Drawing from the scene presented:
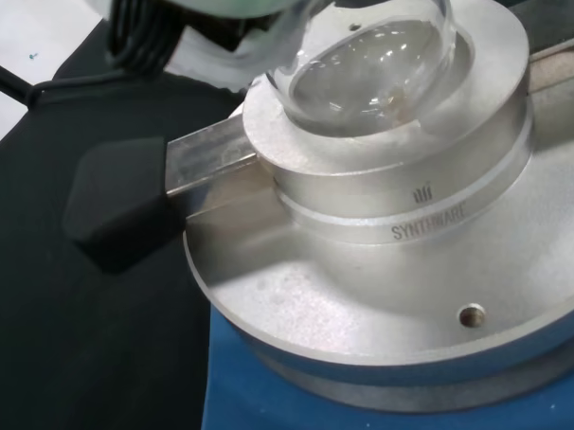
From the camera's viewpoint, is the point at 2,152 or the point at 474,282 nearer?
the point at 474,282

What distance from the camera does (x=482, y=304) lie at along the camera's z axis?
133 mm

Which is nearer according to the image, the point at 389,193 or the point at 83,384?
the point at 389,193

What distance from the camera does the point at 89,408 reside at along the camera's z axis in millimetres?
266

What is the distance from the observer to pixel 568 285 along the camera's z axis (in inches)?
5.04

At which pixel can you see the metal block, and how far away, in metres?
[397,201], 0.143 metres

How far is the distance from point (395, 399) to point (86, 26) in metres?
2.677

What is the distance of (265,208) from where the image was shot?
179 mm

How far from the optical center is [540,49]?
5.86 inches

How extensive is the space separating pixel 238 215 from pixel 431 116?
0.069 meters

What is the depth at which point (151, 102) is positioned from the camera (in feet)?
1.437

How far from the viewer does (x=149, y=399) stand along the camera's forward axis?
25.7 centimetres

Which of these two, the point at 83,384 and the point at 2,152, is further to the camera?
the point at 2,152

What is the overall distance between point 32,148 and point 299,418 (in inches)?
14.44

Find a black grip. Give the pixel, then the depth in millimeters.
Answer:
(123, 203), 166 millimeters

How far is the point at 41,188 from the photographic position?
0.410 meters

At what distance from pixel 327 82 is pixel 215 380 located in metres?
0.101

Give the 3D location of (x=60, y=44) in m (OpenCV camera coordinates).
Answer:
(-0.971, -0.734, 2.495)

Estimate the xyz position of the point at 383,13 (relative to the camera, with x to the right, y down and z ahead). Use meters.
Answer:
(0.023, -0.049, 0.140)
